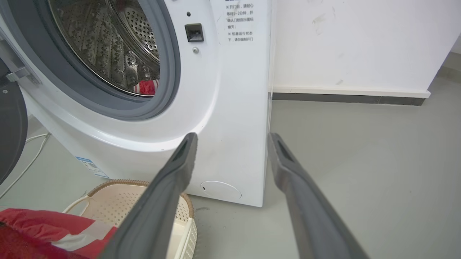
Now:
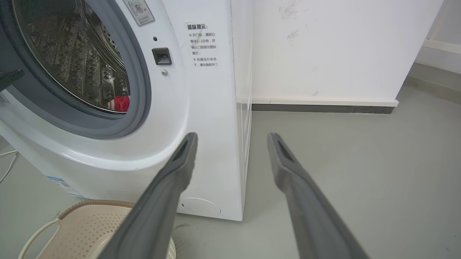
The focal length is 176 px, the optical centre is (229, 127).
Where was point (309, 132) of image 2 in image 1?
[331, 122]
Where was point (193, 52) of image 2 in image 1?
[228, 26]
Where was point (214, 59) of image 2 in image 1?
[250, 33]
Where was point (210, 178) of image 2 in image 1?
[233, 162]
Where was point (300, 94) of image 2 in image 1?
[323, 83]
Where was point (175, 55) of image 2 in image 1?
[208, 31]
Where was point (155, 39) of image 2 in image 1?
[188, 14]
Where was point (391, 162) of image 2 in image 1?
[420, 156]
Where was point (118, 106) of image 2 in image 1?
[143, 90]
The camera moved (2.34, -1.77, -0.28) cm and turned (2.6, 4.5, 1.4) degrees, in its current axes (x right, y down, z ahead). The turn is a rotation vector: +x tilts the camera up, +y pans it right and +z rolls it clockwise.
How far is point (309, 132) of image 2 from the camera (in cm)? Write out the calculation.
Match in image 1: (331, 122)
Lens distortion: small
With the camera's turn undone = (331, 122) rotated by (-2.6, -4.5, -1.4) degrees = (313, 128)
Disparity in x = 313 − 309 = 4 px, too small to triangulate
Estimated depth ≈ 80.4 cm
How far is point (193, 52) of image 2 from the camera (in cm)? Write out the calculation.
Match in image 1: (228, 26)
Lens distortion: small
With the camera's turn undone = (228, 26) rotated by (-2.6, -4.5, -1.4) degrees = (212, 36)
Disparity in x = 212 − 193 = 19 px
Pixels from centre = 212 − 229 = -17 px
Depth = (focal length × move right − pixels from centre × move ahead) ÷ disparity = (176 × 2.34 − (-17) × (-0.28)) ÷ 19 = (411.84 − 4.76) ÷ 19 = 407.08 ÷ 19 = 21.4 cm
